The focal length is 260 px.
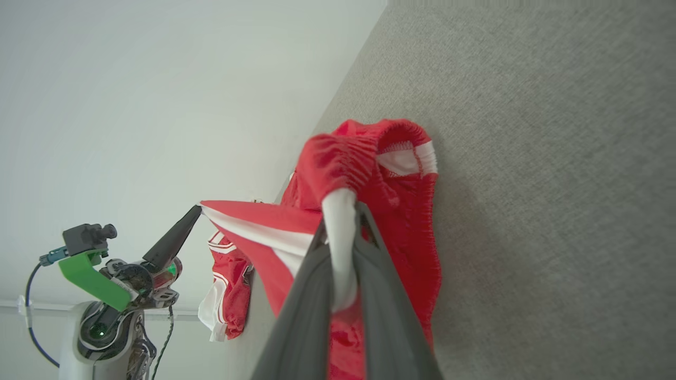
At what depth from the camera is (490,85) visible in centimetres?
14.7

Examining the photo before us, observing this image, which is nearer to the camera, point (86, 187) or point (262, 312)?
point (262, 312)

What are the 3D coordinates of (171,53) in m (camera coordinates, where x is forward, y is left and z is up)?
(0.449, 0.293, 0.239)

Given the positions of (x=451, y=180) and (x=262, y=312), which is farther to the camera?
(x=262, y=312)

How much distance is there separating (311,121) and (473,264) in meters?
0.518

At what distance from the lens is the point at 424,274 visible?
153mm

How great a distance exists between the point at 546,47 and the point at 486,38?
40mm

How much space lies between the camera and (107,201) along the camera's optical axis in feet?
2.139

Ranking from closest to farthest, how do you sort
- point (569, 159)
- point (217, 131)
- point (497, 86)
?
point (569, 159) → point (497, 86) → point (217, 131)

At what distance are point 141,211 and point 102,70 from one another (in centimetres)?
39.1

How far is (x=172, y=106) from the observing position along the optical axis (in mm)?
519

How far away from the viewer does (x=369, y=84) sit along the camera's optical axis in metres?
0.264

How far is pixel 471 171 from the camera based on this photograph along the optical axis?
14.6 cm

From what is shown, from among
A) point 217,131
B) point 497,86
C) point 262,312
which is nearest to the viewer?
point 497,86

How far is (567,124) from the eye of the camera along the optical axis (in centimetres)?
11.2

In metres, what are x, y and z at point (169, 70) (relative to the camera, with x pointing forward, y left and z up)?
(0.469, 0.309, 0.217)

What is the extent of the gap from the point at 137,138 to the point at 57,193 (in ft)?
0.913

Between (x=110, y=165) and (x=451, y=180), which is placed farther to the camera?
(x=110, y=165)

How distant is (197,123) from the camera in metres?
0.554

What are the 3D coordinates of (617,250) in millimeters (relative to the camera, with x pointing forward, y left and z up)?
(92, -104, -23)

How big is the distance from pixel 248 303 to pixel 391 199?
15.89 inches

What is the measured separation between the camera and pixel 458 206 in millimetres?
148

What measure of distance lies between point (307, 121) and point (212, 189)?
326mm
